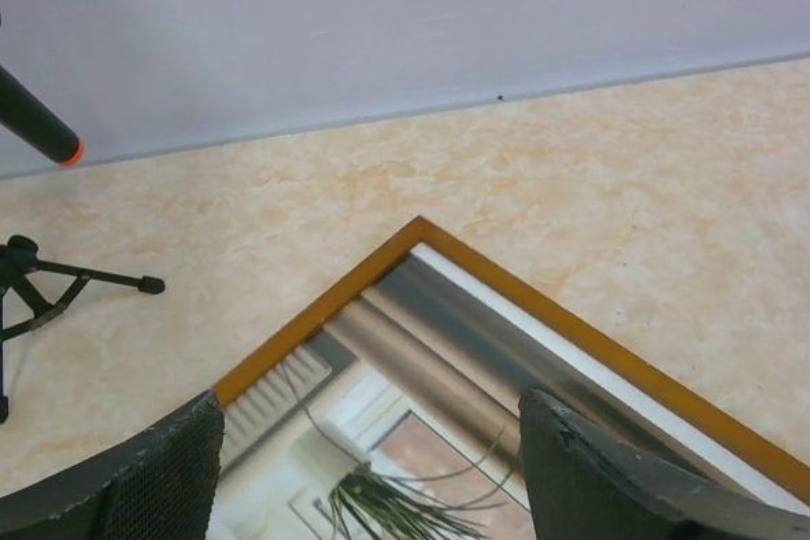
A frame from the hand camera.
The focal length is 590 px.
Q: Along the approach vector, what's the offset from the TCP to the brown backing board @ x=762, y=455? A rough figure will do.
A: ~5 in
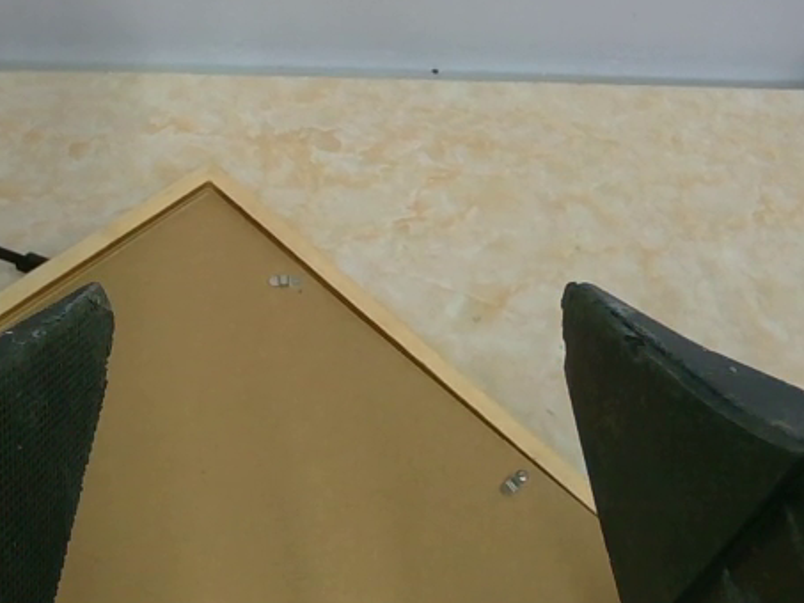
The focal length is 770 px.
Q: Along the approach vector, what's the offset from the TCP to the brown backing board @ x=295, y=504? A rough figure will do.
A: ~3 in
